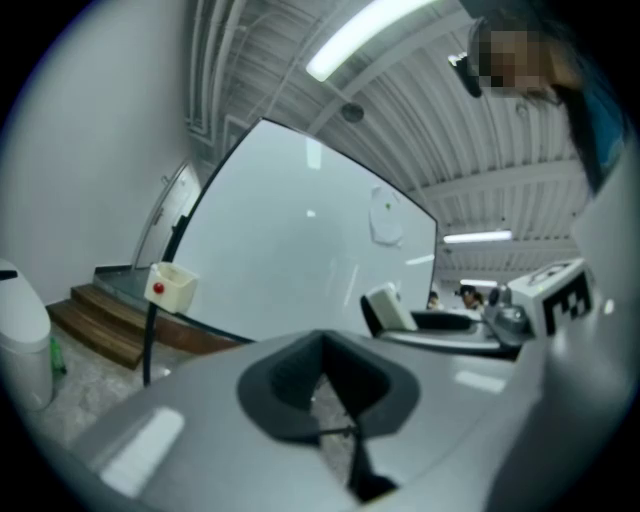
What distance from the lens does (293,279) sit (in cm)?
53.8

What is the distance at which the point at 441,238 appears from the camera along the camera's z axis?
274.0 cm

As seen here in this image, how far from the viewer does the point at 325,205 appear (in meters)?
0.62

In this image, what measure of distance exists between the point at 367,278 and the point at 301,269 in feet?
0.98

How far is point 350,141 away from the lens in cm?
172.0

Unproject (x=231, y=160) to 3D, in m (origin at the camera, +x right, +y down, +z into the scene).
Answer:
(-0.359, -0.385, 0.494)

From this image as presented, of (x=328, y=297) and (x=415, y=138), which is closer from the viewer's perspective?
(x=328, y=297)

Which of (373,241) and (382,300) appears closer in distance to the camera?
(382,300)

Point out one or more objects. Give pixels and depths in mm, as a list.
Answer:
- eraser [389, 307]: 126 mm

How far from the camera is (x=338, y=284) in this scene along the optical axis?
1.958 feet

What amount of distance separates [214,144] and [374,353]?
3.07 m

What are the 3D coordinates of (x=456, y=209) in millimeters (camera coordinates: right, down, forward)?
(2340, -804, 2019)

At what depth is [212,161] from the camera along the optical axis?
2.26m

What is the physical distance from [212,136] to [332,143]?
1.80 m

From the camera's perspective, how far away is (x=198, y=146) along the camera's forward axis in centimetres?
184.9

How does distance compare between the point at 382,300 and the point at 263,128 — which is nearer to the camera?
the point at 382,300

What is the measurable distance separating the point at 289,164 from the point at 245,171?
186 mm

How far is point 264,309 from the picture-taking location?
0.49m
